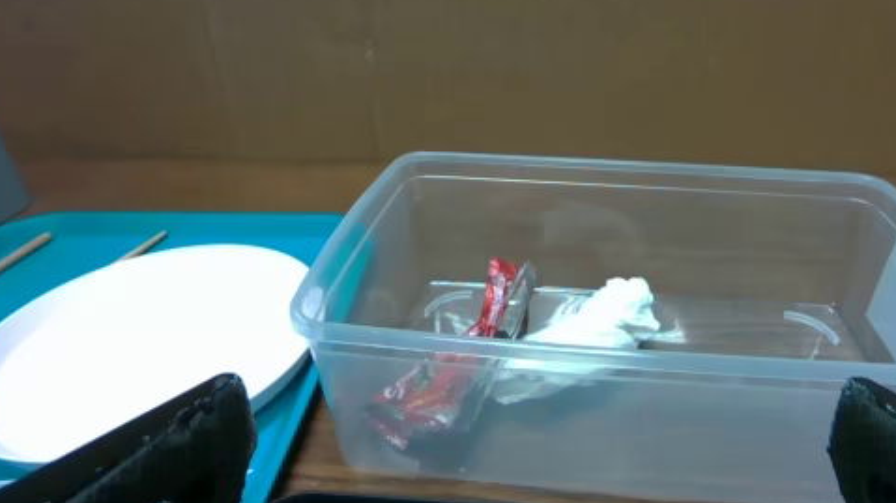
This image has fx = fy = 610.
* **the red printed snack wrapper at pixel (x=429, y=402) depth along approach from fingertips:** 134 millimeters
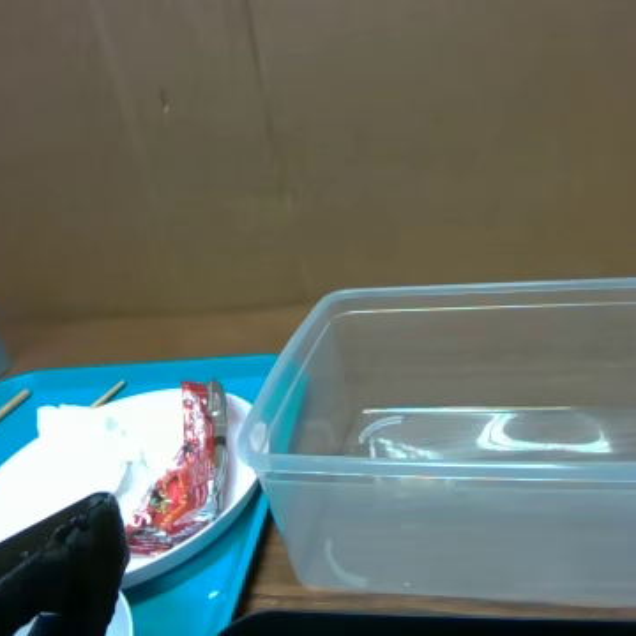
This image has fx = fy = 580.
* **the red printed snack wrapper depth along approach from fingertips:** 193 millimeters
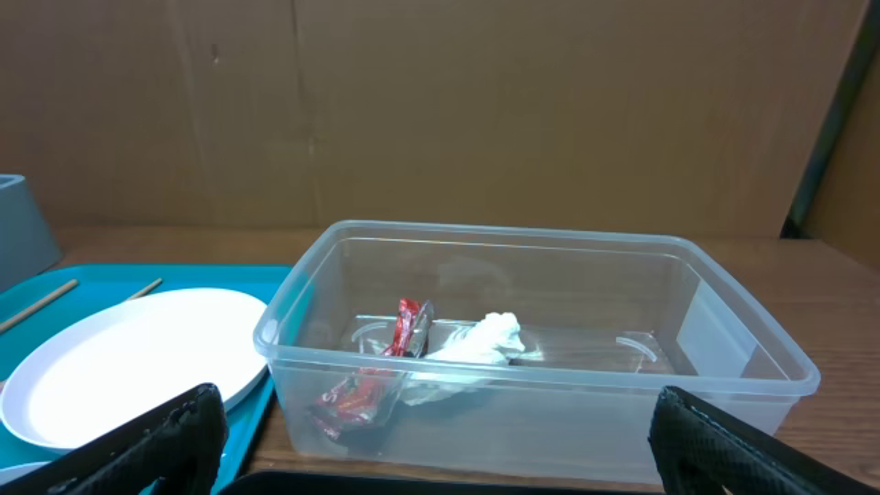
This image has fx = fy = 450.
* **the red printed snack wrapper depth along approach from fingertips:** 133 millimeters
